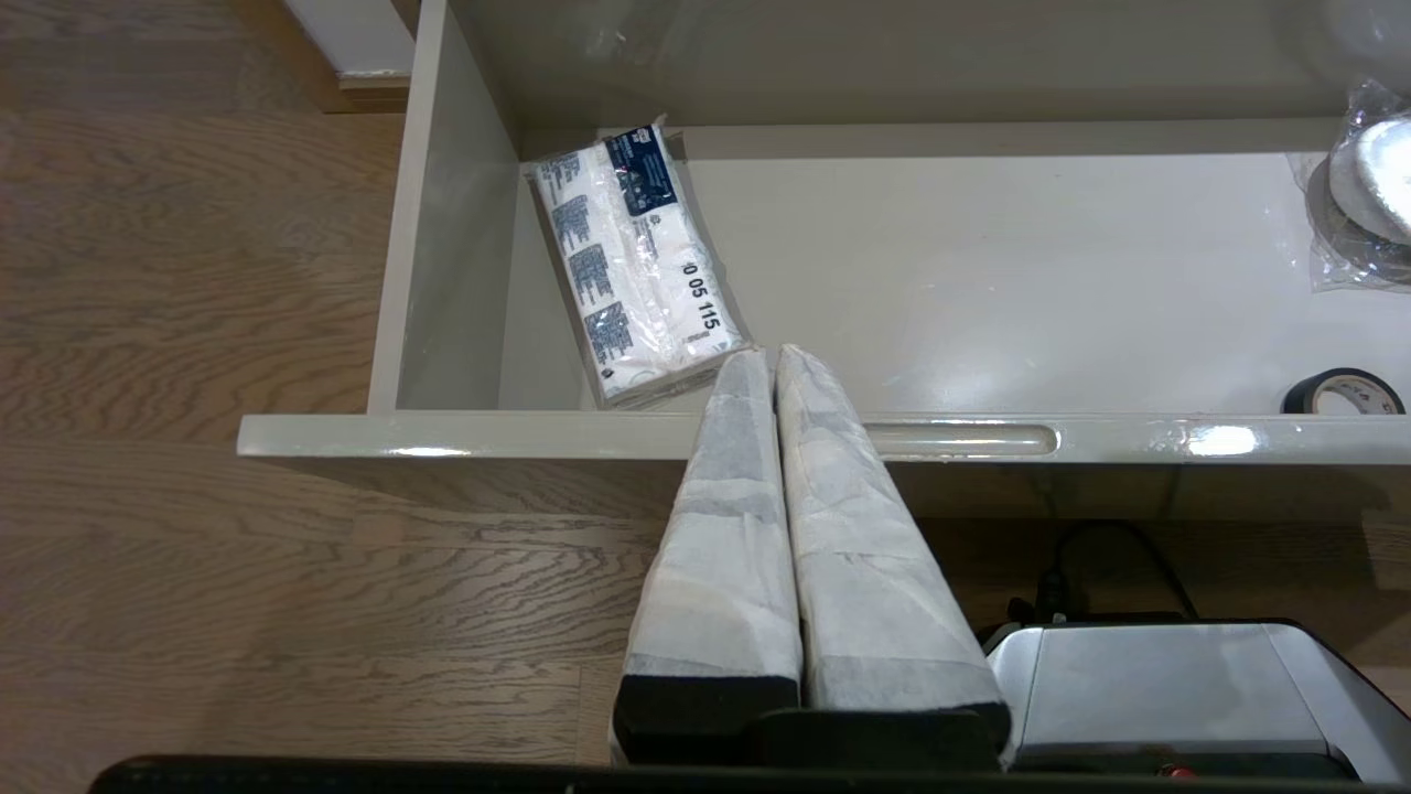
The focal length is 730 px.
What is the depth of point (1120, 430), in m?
0.29
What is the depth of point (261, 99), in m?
1.09
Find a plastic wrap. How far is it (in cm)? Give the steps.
Position in the image: (658, 332)
Endpoints: (566, 291), (703, 243)
Apparent size = √((703 - 566)² + (291 - 243)²) = 145 px
True size ≈ 10.2 cm
Distance = focal length × true size / apparent size = 730 × 10.2 / 145 = 51.4 cm
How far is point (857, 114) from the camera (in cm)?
55.0
